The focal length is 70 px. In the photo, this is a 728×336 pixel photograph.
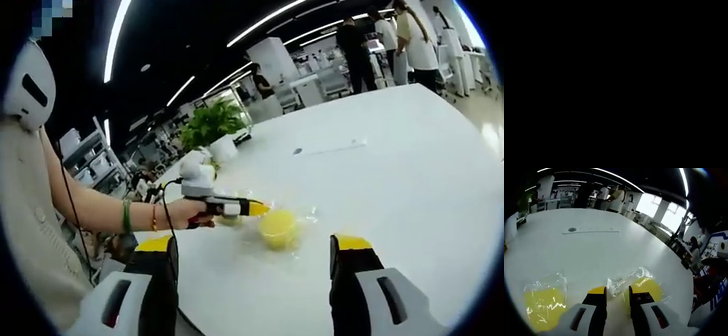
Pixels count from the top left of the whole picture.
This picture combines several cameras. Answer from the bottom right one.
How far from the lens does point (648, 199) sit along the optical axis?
4.083m

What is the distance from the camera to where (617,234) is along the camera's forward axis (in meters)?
0.371

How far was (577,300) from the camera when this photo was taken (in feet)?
0.328

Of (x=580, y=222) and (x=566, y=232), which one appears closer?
(x=566, y=232)

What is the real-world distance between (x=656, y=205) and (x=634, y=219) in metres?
1.964

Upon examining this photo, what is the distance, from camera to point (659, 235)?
203.5cm

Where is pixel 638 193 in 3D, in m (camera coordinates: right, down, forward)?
(1.724, -4.697, 4.397)

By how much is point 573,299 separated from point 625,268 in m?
0.156

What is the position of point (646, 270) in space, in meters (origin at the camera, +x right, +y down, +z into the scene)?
(0.094, 0.061, 0.223)

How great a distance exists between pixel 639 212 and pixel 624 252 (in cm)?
500.6

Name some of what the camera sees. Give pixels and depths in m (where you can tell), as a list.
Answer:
- white counter [591,248]: 0.223 m
- round yellow silicone block [645,287]

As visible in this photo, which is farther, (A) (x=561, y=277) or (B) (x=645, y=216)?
(B) (x=645, y=216)

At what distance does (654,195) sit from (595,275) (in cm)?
598.4

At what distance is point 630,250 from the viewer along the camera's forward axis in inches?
11.40

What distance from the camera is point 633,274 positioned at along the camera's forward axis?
0.196 metres

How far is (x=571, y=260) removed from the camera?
0.163 m

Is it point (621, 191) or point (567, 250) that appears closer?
point (567, 250)

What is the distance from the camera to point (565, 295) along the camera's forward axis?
9.5 cm
